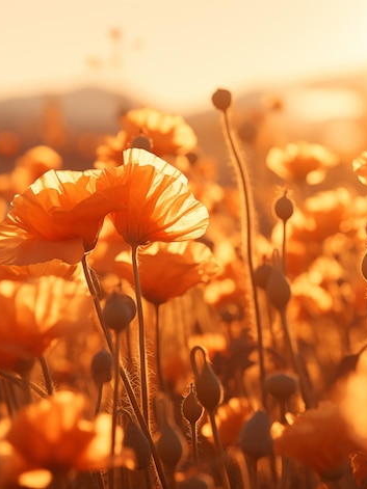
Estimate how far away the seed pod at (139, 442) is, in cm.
68.5
